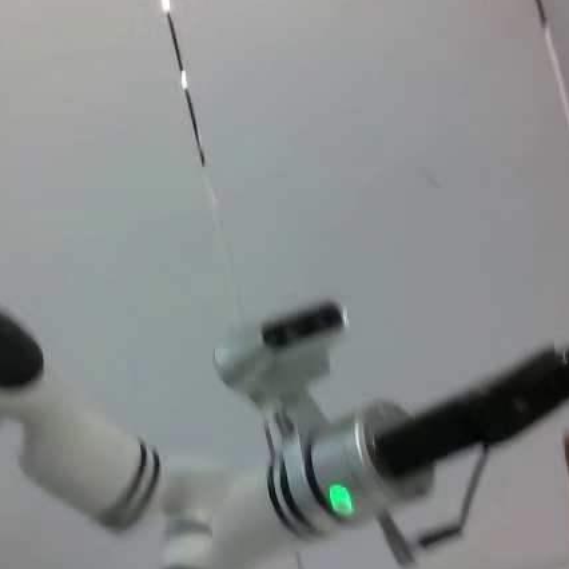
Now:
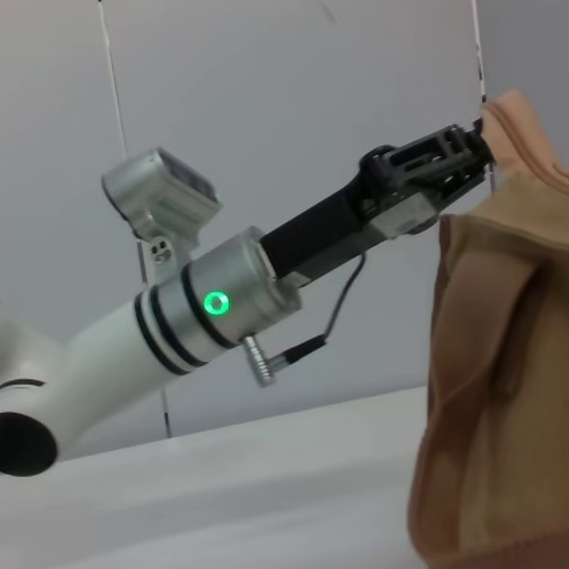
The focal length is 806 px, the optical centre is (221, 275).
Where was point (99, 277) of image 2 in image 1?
[223, 445]
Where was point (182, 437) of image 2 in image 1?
out of view
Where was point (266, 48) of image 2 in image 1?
[369, 208]
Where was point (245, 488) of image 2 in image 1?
out of view
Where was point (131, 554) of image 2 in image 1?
out of view
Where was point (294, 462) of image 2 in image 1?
out of view
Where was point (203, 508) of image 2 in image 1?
out of view
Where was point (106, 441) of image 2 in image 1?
out of view
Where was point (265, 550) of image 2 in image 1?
out of view
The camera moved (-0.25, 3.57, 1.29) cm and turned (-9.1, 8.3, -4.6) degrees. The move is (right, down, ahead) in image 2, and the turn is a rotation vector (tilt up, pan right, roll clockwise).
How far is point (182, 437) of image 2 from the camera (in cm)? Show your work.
Same point in image 1: out of view, so can't triangulate
Depth by eye: about 87.6 cm
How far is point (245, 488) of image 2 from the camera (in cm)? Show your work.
Same point in image 1: out of view, so can't triangulate
Depth by eye: about 71.8 cm
